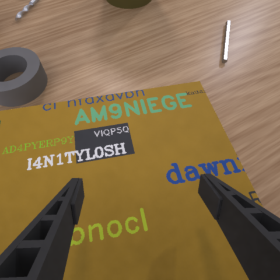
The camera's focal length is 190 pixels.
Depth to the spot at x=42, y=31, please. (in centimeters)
About 20.7 cm from the camera.
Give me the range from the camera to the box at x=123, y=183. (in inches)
About 4.4 in.
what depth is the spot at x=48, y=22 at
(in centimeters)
Close to 21.5 cm.
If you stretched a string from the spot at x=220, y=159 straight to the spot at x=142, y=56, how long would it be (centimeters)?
Estimated: 12.9 cm.
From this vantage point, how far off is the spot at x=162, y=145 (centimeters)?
The camera is 12.6 cm from the spot at x=162, y=145.
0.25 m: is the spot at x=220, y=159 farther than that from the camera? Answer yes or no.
No
